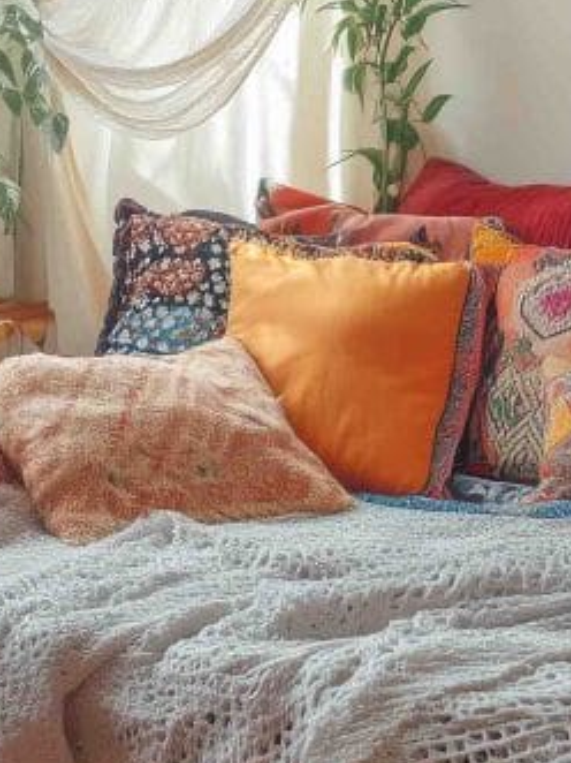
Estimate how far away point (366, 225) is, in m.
4.109
